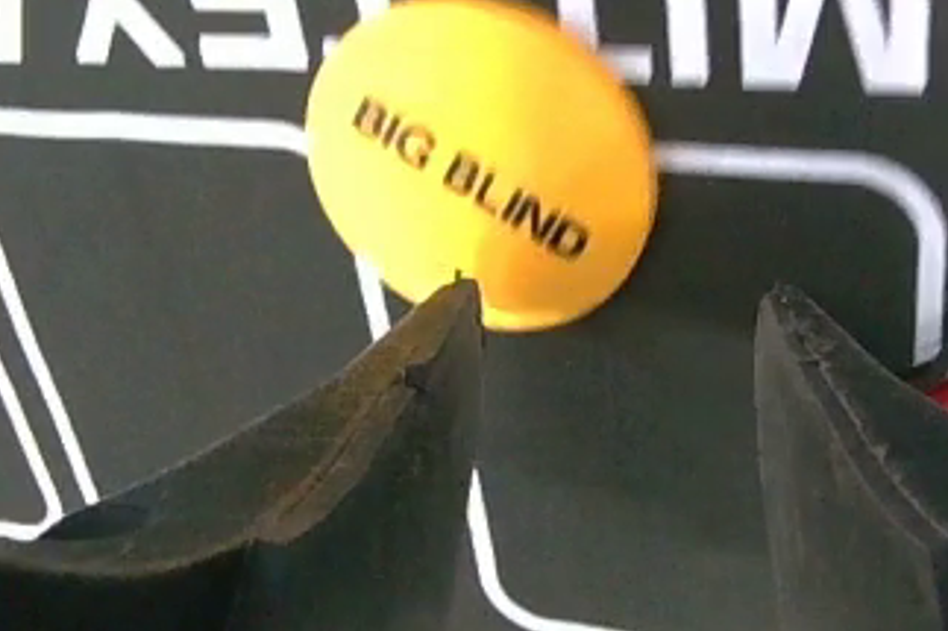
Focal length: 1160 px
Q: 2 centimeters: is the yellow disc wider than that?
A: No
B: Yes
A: B
